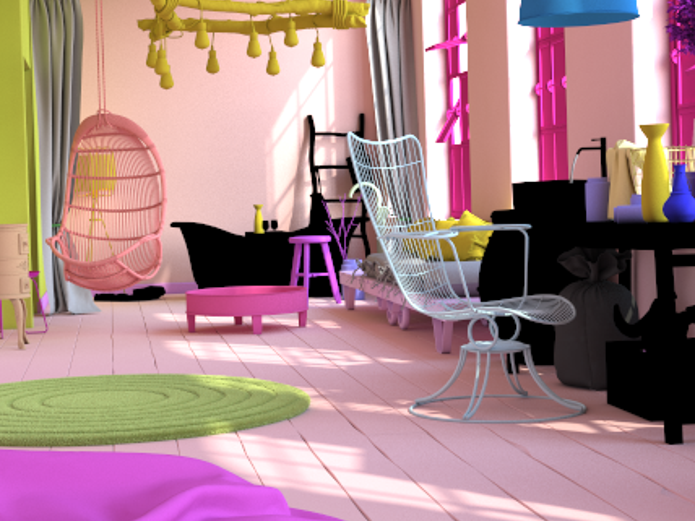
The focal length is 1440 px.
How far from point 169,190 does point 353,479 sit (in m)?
9.67

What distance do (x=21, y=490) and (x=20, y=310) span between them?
6814mm

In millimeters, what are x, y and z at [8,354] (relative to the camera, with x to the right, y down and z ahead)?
(-2166, 605, 9093)

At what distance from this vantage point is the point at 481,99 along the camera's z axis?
34.6 ft

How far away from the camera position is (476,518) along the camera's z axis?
169 inches

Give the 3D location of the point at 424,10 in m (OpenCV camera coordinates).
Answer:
(0.65, -2.14, 12.36)

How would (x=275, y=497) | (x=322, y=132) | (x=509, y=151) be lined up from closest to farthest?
(x=275, y=497)
(x=509, y=151)
(x=322, y=132)

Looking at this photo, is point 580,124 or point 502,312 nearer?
point 502,312

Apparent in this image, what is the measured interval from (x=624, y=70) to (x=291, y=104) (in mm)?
7108

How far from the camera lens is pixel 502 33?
9910mm

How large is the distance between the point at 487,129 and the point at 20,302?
139 inches

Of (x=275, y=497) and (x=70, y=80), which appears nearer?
(x=275, y=497)

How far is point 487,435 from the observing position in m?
5.71

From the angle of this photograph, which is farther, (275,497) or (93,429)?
(93,429)

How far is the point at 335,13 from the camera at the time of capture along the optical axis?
9.78 metres

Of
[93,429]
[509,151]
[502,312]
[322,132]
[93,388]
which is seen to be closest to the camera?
[93,429]

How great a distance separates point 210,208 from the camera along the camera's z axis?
47.1 feet

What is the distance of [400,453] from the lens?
5368mm

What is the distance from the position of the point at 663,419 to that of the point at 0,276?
4961 mm

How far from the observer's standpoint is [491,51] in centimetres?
1021

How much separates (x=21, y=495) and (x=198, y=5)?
23.0 feet

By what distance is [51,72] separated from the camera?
12.2m

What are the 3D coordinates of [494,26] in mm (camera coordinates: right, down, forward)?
(1016, -1629, 10108)
